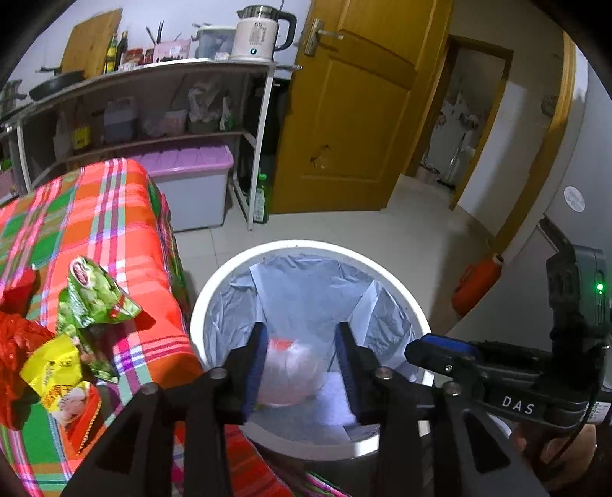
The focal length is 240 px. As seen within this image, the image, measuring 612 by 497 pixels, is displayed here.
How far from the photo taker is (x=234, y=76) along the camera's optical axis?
810 millimetres

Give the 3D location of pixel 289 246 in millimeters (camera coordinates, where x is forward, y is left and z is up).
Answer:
(285, 17, 25)

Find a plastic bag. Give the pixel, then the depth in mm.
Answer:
(306,283), 314 mm

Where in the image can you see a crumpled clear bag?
[290,375]

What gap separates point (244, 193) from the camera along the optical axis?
3.733ft

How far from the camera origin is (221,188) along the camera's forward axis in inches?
34.34

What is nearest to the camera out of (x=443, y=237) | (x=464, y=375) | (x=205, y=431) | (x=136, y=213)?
(x=205, y=431)

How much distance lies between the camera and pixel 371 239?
4.005ft

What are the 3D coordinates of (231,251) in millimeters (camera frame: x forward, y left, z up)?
(933, 296, 63)

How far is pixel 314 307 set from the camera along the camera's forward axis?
0.334 m

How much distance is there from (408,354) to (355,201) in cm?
129.3

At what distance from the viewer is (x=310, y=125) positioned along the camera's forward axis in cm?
89.7

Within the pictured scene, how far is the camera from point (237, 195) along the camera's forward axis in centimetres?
121.5

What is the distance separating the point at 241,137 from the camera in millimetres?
1045

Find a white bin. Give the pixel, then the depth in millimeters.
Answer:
(214, 283), 220 millimeters

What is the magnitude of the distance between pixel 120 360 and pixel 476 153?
2.562m

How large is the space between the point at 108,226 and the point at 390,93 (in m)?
1.265

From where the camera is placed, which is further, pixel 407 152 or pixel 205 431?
pixel 407 152

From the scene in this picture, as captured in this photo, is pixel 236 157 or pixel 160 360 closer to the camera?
pixel 160 360

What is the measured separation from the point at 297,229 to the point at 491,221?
6.727ft
